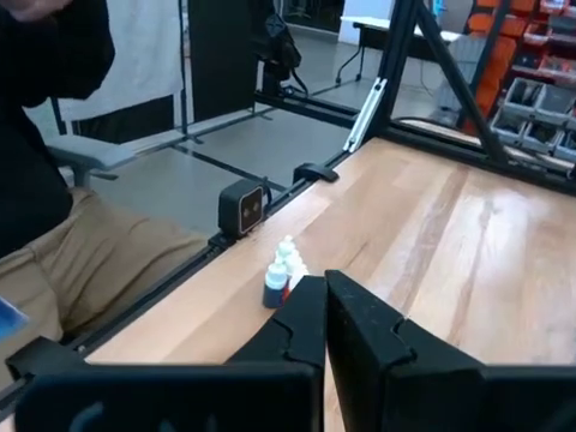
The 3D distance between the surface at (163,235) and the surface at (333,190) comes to 338 mm.
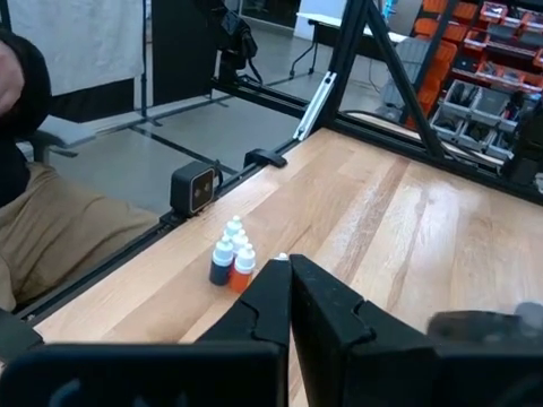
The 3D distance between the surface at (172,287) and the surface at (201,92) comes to 3093 mm.
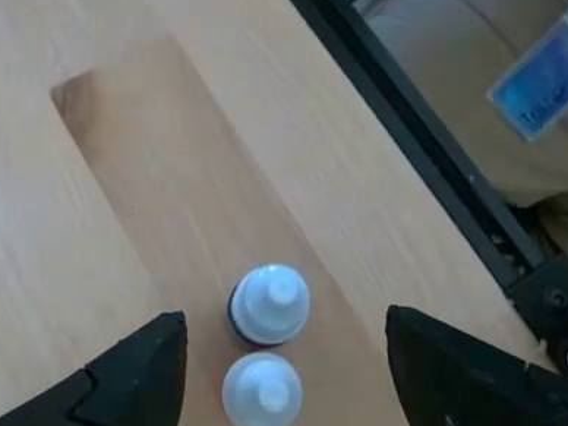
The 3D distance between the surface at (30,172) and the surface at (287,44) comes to 96 mm.
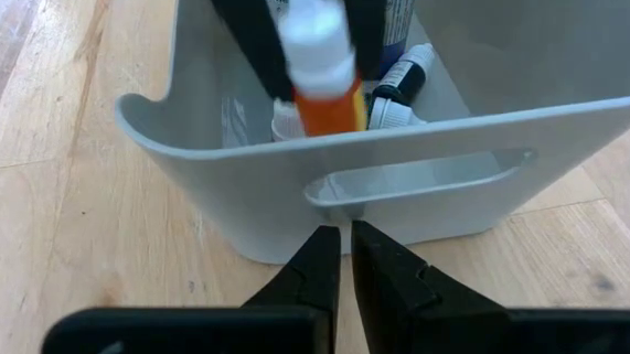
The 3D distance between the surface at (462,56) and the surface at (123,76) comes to 185 mm.
